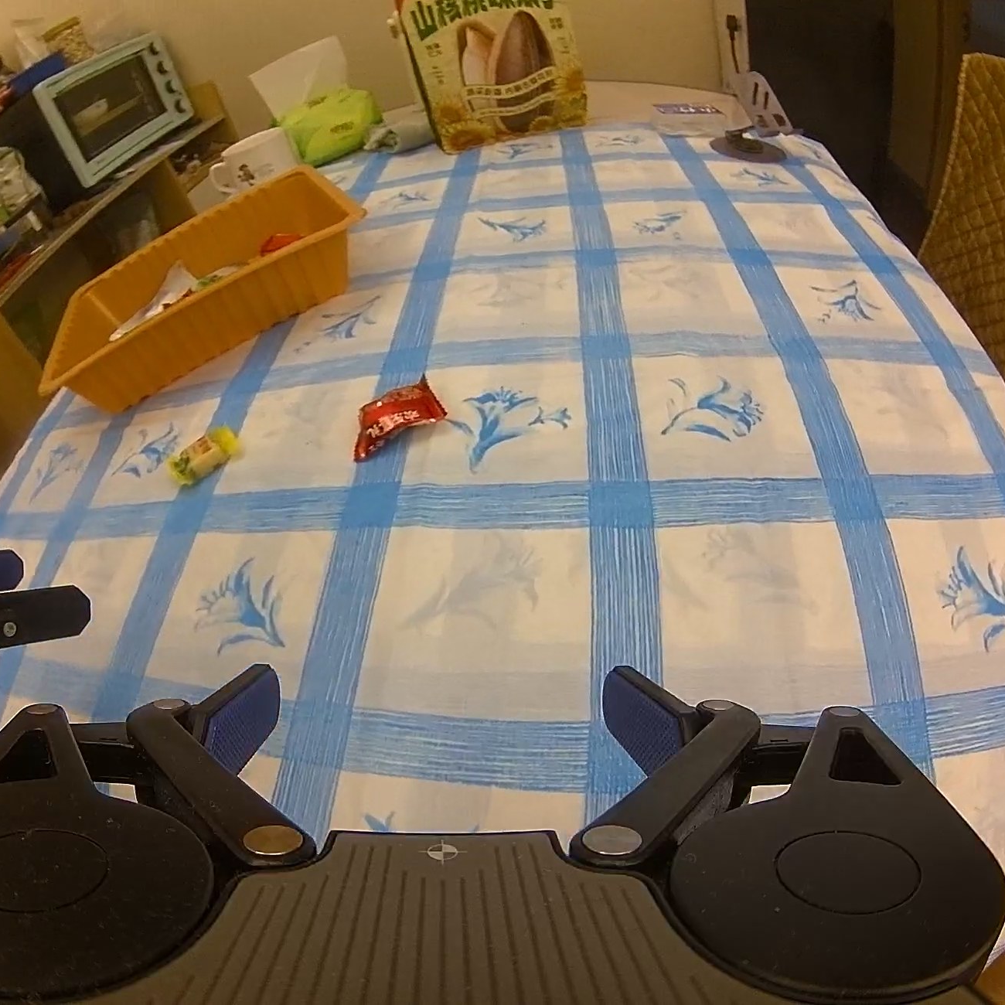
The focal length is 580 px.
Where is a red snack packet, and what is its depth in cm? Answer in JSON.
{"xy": [396, 417], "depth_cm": 29.7}
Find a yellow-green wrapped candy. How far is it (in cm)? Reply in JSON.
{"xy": [204, 453], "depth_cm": 32.6}
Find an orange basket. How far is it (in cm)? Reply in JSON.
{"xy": [227, 308], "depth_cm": 37.6}
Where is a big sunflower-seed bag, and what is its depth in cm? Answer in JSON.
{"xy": [497, 74], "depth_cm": 49.3}
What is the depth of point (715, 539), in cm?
23.1
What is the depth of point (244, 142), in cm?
59.5
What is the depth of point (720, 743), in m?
0.076
